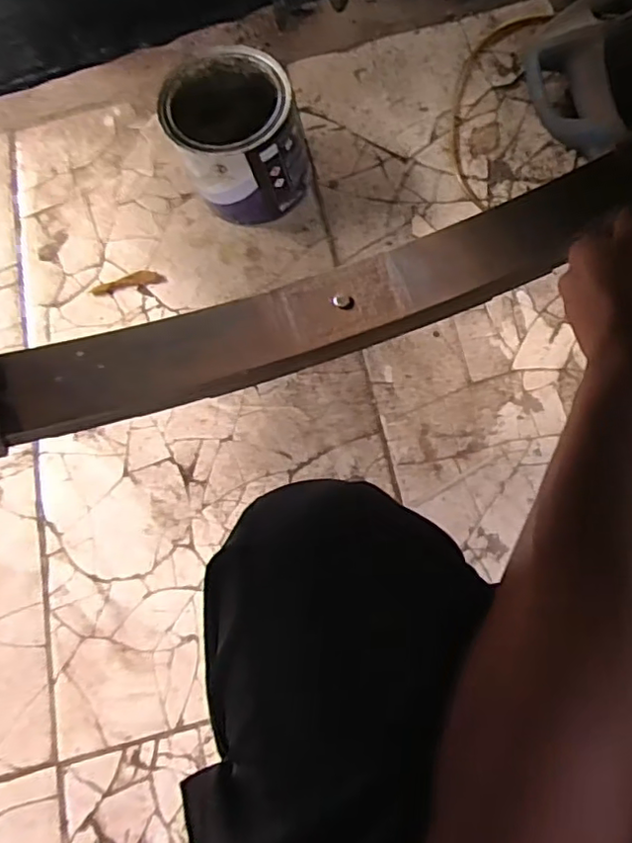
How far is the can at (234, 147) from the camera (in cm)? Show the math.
Edge pixels: (198, 56), (289, 214)
Real span: about 22.3 cm
Apparent span = sqrt((289 - 198)^2 + (214 - 56)^2) = 182 px
Focal length: about 610 px
Depth = focal length * real span / apparent span = 610 * 22.3 / 182 = 74.7 cm
